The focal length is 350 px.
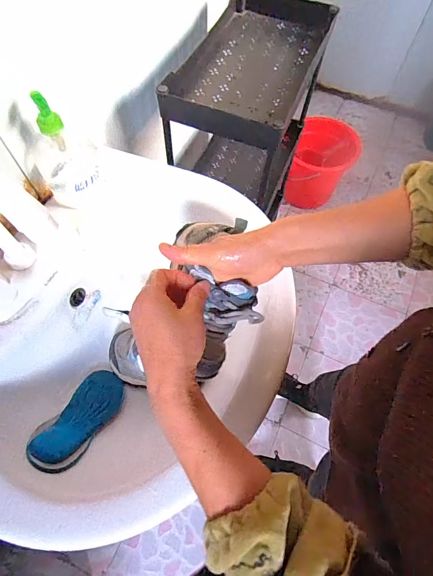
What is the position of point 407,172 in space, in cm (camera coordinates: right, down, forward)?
(15.8, -9.6, 28.8)

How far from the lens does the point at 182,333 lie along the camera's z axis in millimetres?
278

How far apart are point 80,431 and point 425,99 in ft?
6.630

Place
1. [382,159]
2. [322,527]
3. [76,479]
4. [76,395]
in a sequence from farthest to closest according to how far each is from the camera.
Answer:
[382,159] → [76,395] → [76,479] → [322,527]

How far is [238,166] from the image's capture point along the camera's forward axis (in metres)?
0.914

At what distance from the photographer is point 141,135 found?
711mm

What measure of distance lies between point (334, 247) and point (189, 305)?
14.1 centimetres

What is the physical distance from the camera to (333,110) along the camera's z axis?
179.2 cm

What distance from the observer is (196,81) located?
24.86 inches

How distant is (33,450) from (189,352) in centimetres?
28.0

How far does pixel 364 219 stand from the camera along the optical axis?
30.8 centimetres

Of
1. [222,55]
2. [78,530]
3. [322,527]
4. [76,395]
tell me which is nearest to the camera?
[322,527]

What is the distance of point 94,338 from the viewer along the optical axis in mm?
548

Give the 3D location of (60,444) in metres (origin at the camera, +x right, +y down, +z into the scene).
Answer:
(-0.194, 0.195, 0.432)

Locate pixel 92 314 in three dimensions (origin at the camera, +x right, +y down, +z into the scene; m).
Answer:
(-0.192, 0.041, 0.539)

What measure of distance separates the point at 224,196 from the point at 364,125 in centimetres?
161.8

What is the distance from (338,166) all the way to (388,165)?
500mm

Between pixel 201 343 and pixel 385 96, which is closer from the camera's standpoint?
pixel 201 343

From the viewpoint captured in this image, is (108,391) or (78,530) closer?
(78,530)

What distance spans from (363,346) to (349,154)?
28.69 inches

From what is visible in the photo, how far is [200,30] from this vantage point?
2.594ft

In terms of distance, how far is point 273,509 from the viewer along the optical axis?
0.223 m

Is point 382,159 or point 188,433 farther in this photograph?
point 382,159
